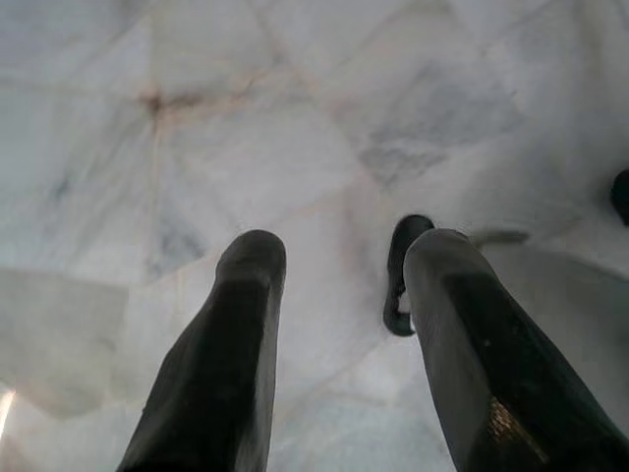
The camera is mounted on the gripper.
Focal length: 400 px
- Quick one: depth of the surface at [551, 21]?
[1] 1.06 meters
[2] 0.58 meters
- 2
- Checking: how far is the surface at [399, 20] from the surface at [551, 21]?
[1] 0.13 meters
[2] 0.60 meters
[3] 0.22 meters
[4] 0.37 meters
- 3
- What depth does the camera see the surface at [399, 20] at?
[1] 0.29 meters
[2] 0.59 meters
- 2
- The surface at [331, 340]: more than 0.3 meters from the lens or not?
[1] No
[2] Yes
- 2
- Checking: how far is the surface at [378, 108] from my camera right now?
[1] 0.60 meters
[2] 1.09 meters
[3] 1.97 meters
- 1
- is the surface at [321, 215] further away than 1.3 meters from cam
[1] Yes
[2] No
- 2
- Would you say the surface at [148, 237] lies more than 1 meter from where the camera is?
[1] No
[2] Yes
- 1
